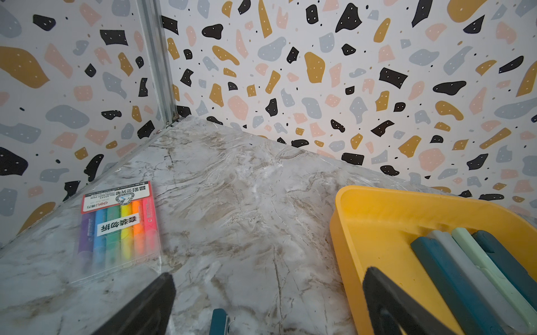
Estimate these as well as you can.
The highlighter packet at (118, 242) is located 250 mm from the end effector's fingertips.
